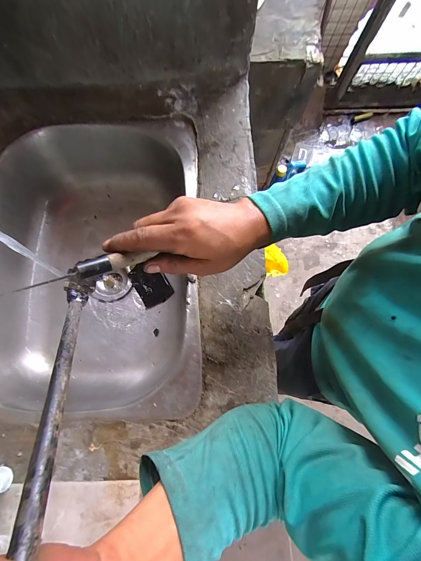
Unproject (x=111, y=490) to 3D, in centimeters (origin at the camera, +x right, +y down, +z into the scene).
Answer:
(-13.7, 28.9, 31.0)

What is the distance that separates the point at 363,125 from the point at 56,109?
197.5 cm

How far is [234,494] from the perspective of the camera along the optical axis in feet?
0.685

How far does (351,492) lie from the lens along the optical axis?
0.186 m

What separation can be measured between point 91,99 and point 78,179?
0.160m

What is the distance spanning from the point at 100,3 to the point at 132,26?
0.172 feet

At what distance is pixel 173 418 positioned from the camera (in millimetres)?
361

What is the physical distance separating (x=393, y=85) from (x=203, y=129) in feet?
6.521

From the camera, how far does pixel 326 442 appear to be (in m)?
0.238

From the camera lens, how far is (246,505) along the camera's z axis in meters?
0.209

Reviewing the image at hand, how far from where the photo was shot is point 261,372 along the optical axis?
386mm

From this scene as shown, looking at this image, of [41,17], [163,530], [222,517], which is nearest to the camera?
[163,530]

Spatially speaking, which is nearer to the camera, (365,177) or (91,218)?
(365,177)

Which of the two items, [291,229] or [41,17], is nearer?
[291,229]

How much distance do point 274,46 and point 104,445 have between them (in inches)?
37.67

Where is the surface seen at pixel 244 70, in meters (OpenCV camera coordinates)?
(0.061, -0.403, 0.551)

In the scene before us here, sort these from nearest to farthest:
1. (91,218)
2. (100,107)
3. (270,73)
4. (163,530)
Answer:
(163,530) → (100,107) → (91,218) → (270,73)

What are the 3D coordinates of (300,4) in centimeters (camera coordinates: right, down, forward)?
(23.3, -72.6, 78.5)

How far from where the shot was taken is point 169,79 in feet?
1.754

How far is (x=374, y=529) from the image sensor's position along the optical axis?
163mm

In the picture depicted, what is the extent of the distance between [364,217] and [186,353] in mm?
306

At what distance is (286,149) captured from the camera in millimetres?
1680
